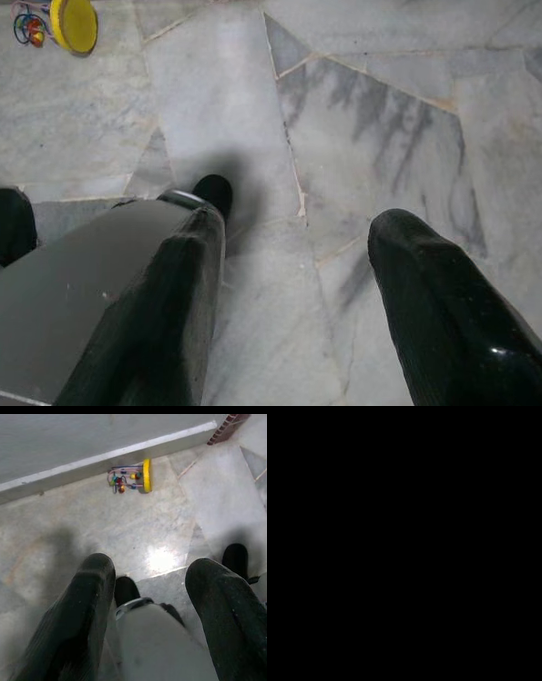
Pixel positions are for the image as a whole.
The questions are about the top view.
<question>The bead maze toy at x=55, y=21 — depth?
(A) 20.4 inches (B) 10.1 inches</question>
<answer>(A)</answer>
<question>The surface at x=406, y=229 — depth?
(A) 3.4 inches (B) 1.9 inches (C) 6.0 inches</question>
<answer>(A)</answer>
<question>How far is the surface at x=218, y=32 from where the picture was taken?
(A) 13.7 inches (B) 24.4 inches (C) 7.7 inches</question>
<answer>(B)</answer>
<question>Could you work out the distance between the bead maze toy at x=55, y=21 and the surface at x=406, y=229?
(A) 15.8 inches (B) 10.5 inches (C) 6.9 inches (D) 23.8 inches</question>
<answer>(D)</answer>
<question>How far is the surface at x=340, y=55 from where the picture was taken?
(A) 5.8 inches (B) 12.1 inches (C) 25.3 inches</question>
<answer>(C)</answer>
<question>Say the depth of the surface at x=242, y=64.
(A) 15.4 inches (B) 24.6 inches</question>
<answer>(B)</answer>
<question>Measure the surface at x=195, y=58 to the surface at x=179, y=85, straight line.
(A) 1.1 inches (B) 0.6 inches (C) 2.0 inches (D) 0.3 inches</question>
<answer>(C)</answer>
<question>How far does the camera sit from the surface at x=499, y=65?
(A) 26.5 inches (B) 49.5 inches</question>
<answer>(A)</answer>
